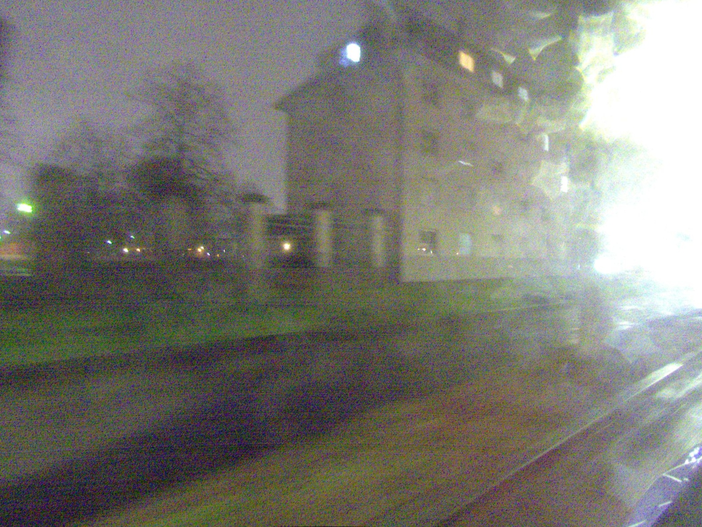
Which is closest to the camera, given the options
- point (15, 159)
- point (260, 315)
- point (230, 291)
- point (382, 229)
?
point (260, 315)

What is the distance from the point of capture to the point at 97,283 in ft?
41.9

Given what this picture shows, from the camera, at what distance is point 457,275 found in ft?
86.0

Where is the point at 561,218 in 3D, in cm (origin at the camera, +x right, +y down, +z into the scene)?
(1699, -346, 3621)

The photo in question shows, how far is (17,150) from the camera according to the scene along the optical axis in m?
25.7

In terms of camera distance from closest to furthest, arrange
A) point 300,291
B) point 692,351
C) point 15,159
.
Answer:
point 692,351, point 300,291, point 15,159

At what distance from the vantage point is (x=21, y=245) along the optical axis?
11.6 meters

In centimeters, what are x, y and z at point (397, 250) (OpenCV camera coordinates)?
(241, -67, 2307)

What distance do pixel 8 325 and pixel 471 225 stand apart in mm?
24153

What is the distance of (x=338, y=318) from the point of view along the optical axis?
942 cm

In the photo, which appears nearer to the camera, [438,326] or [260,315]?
[438,326]

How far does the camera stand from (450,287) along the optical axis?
19482mm

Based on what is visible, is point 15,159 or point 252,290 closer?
point 252,290

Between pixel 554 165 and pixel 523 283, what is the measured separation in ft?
53.2

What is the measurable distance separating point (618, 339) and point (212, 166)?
3439cm

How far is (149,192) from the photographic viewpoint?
47.0 ft

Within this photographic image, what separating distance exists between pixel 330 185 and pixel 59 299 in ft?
57.5

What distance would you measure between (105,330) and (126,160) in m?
28.9

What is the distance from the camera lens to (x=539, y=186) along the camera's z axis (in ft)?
110

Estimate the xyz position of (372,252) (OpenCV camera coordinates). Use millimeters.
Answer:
(1018, -528, 21474)

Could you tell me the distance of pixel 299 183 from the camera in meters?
29.3

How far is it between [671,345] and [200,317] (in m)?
8.59

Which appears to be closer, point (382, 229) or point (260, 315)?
point (260, 315)
